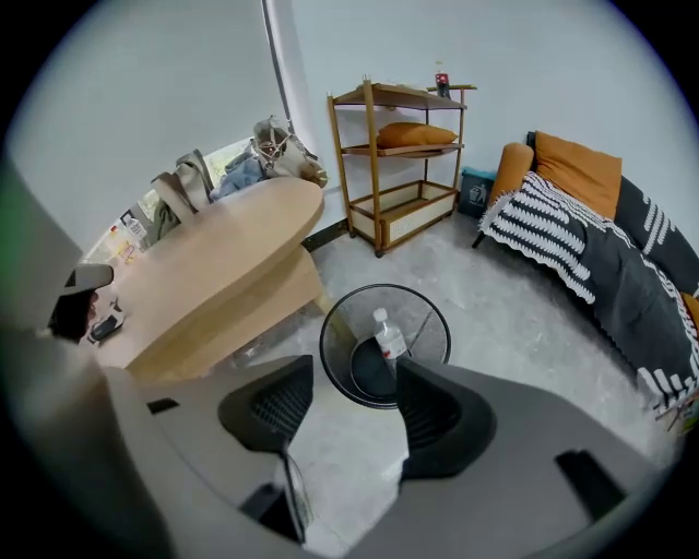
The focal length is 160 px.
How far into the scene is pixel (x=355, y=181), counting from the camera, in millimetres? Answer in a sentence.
In camera coordinates, pixel (x=355, y=181) has a depth of 809 millimetres.
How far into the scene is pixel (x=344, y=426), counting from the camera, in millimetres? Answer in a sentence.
In camera coordinates, pixel (x=344, y=426) has a depth of 378 millimetres.
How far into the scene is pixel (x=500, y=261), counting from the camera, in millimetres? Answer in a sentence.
In camera coordinates, pixel (x=500, y=261) has a depth of 700 millimetres.
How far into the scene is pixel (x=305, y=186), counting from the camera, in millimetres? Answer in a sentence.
In camera coordinates, pixel (x=305, y=186) has a depth of 309 millimetres.
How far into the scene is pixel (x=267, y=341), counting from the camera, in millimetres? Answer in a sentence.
In camera coordinates, pixel (x=267, y=341) has a depth of 583 millimetres.
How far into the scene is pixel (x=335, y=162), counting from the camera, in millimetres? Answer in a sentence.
In camera coordinates, pixel (x=335, y=162) has a depth of 675 millimetres.
